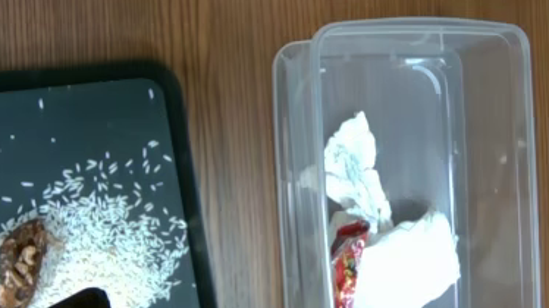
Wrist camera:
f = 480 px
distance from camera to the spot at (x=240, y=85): 40.3 centimetres
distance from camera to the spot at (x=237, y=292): 40.9 centimetres
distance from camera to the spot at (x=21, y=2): 36.0 centimetres
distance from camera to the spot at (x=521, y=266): 38.2 centimetres
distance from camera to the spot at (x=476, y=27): 34.6 centimetres
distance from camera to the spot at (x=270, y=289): 41.7 centimetres
